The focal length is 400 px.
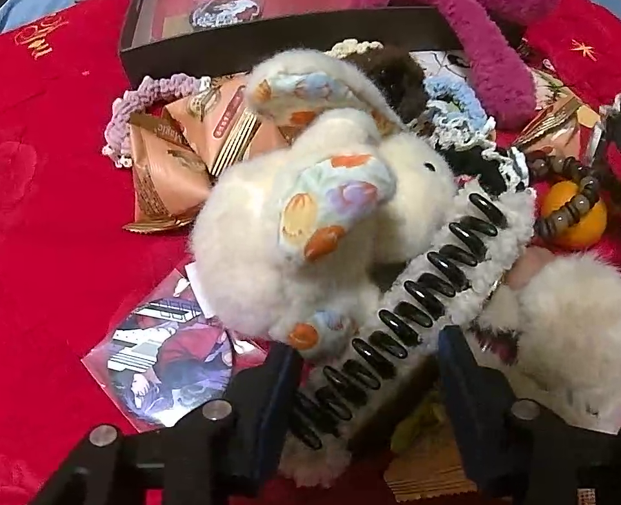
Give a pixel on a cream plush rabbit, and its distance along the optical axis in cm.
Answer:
(316,208), 9.6 cm

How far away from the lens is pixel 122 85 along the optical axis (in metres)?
0.241

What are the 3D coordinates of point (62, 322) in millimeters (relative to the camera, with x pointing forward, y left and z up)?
(160, 119, -34)

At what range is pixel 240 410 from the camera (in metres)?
0.083

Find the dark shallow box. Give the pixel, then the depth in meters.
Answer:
(278, 34), 0.226 meters

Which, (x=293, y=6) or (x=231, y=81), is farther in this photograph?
(x=293, y=6)

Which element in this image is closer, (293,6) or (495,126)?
(495,126)

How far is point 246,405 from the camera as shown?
8.4 cm

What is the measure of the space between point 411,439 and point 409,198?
0.079 meters

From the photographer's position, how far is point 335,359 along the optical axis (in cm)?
11.8

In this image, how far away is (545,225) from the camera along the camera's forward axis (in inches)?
6.00

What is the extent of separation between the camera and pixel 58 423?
5.38 inches

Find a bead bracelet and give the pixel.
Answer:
(568, 189)

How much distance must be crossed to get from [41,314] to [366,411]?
0.160 meters

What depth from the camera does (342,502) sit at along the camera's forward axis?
12.6 centimetres

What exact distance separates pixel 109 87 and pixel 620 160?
372 millimetres

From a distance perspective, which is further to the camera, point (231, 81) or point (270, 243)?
point (231, 81)

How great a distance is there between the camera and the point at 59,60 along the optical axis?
265 millimetres

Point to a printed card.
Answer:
(168, 363)

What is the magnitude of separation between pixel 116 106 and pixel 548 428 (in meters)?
0.248

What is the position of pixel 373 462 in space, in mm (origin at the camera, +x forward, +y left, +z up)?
(134, -21, -80)

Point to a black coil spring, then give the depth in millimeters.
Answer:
[409, 310], 119 millimeters
